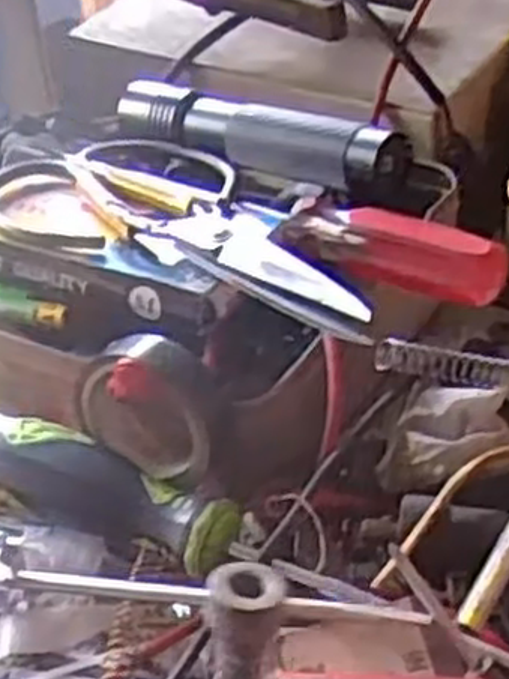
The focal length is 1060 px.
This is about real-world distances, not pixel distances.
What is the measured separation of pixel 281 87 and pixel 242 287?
0.22 m

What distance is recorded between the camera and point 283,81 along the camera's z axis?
1.937ft

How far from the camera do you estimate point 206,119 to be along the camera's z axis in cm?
51.4

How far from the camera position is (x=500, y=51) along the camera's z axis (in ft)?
1.93

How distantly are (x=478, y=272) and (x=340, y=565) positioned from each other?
0.12 m

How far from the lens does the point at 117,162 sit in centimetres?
51.5

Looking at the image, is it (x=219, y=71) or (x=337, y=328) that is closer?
(x=337, y=328)

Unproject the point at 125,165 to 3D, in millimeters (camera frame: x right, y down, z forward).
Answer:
(-61, -81, 518)

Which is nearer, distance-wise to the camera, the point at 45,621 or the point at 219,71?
the point at 45,621

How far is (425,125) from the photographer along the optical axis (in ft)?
1.79

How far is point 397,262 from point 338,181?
0.211ft

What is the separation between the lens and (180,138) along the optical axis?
51.8cm

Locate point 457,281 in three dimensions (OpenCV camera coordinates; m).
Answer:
(0.078, -0.022, 0.412)

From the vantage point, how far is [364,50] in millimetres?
586

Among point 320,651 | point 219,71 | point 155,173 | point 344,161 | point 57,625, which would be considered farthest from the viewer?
point 219,71

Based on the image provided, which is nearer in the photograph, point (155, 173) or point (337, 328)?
point (337, 328)

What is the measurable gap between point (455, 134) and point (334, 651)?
0.31 metres

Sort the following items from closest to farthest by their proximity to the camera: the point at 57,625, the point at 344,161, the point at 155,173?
the point at 57,625
the point at 344,161
the point at 155,173

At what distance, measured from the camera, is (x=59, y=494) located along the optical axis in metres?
0.37

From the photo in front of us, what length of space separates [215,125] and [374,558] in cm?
22.5

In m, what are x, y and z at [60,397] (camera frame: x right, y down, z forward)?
(-0.078, 0.024, 0.429)

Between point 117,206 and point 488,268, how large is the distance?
15.4 cm

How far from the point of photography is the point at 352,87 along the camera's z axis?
57.6cm
